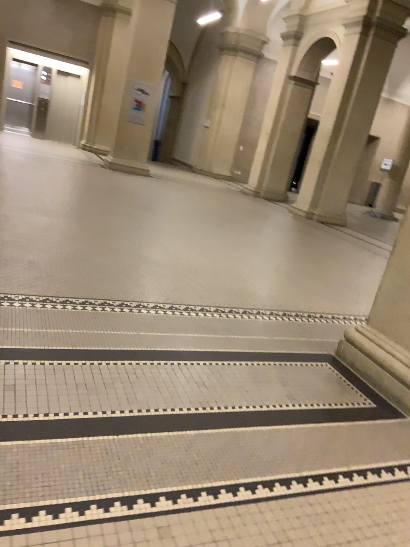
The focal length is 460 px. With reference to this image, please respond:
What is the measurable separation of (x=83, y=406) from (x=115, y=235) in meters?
3.05

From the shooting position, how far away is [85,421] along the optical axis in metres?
1.88

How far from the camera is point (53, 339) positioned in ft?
8.18

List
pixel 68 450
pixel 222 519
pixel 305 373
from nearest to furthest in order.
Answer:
pixel 222 519
pixel 68 450
pixel 305 373

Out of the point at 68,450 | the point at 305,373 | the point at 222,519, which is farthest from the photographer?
the point at 305,373

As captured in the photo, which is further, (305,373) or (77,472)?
(305,373)

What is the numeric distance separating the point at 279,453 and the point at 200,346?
38.8 inches

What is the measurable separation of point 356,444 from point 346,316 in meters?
1.93

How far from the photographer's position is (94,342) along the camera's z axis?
2576mm

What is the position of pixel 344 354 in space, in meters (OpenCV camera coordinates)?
(0.93, 0.58, 3.05)

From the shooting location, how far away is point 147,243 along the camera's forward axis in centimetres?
482

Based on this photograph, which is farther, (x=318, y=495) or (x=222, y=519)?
(x=318, y=495)

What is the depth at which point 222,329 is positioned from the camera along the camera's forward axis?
10.4 ft

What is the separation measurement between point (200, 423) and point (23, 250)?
8.10ft

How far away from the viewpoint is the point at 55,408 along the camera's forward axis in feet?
6.31

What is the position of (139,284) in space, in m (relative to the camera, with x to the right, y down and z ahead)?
(-0.53, 0.13, 3.66)

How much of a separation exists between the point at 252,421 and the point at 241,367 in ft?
1.78

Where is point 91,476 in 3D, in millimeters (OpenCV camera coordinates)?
(-398, 738, 1609)

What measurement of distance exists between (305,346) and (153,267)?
160cm

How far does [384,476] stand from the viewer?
6.47 ft

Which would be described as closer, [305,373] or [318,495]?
[318,495]

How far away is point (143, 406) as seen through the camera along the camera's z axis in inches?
82.1

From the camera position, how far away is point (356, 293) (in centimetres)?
484
